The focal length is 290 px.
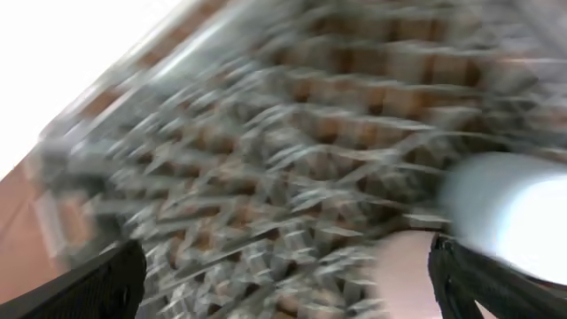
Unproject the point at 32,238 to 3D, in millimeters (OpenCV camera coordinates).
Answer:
(-399, 129, 457)

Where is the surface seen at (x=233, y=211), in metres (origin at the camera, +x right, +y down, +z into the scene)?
(-0.053, 0.060, 0.324)

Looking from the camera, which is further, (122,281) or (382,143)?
(382,143)

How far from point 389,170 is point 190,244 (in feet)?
0.779

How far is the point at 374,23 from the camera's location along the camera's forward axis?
0.291 m

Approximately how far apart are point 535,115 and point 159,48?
0.354m

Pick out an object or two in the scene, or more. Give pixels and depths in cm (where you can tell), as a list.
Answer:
- rack [267,159]: 31.8 cm
- cup [509,208]

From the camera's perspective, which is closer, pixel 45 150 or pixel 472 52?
pixel 472 52

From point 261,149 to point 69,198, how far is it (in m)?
0.234

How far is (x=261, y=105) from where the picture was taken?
1.069ft

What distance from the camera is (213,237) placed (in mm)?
328

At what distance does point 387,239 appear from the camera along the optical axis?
0.230m

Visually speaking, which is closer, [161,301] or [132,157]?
[161,301]

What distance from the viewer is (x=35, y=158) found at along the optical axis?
1.066 feet

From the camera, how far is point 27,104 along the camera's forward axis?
402 mm

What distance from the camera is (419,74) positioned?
273 millimetres

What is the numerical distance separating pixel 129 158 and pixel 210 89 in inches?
5.67

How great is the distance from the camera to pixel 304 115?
1.019 ft
